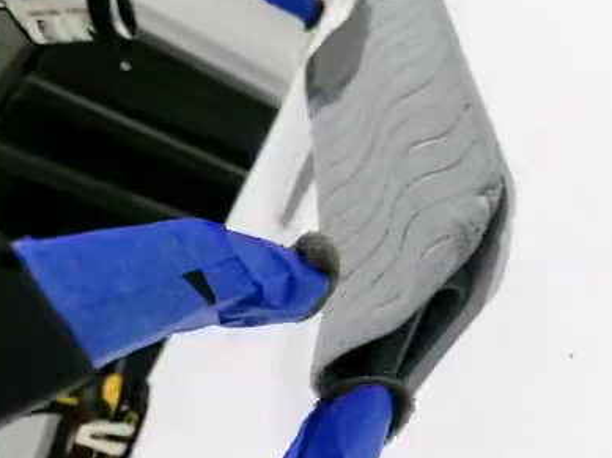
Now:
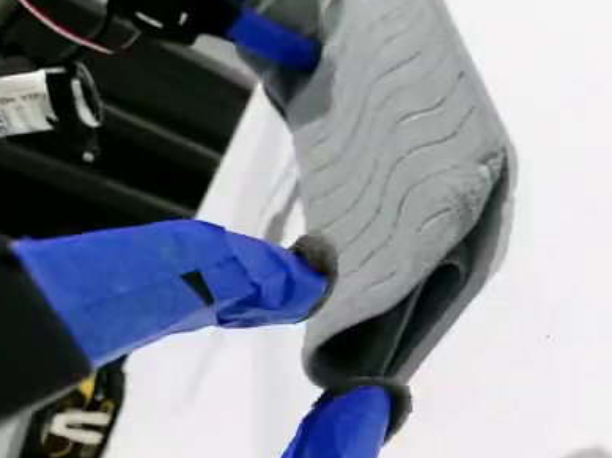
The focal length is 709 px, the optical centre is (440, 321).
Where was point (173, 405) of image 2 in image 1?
[195, 415]
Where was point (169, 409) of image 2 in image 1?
[190, 419]
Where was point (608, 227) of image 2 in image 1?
out of view
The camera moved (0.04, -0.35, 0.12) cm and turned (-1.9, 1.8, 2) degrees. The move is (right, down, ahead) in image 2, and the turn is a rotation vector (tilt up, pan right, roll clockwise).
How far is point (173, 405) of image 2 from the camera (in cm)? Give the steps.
Same point in image 1: (195, 415)
Lens distortion: small
Without the rotation = (195, 415) rotated by (1.9, -1.8, -2) degrees = (174, 401)
Shift in y = 401 - 405 = -4 px, too small to triangulate
Estimated depth ≈ 55.7 cm
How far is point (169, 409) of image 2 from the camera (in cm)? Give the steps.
Same point in image 1: (190, 419)
Lens distortion: small
Without the rotation = (190, 419) rotated by (1.9, -1.8, -2) degrees = (169, 405)
Shift in y = 405 - 409 = -4 px, too small to triangulate
Estimated depth ≈ 56.7 cm
